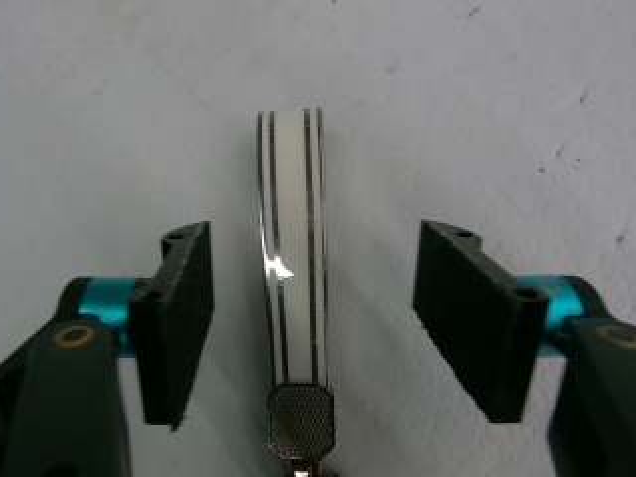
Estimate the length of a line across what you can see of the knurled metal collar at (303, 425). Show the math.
Real span ≈ 1.6 cm
Edges: (269, 425), (334, 425)
Span in the image = 334 - 269 = 65 px
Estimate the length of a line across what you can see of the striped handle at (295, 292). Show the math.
Real span ≈ 1.5 cm
Edges: (267, 294), (327, 291)
Span in the image = √((327 - 267)² + (294 - 291)²) = 60 px
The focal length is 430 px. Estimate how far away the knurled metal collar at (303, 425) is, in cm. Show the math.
Depth = focal length · real span / span in the image = 430 · 1.6 / 65 = 10.6 cm
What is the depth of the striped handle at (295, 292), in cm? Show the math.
Depth = focal length · real span / span in the image = 430 · 1.5 / 60 = 10.8 cm
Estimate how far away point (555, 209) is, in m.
0.12
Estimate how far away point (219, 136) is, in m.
0.13
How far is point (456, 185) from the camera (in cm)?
12.4
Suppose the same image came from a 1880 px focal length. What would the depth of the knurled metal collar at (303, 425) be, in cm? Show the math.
Depth = focal length · real span / span in the image = 1880 · 1.6 / 65 = 46.3 cm
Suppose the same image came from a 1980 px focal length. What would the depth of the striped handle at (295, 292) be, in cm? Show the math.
Depth = focal length · real span / span in the image = 1980 · 1.5 / 60 = 49.5 cm
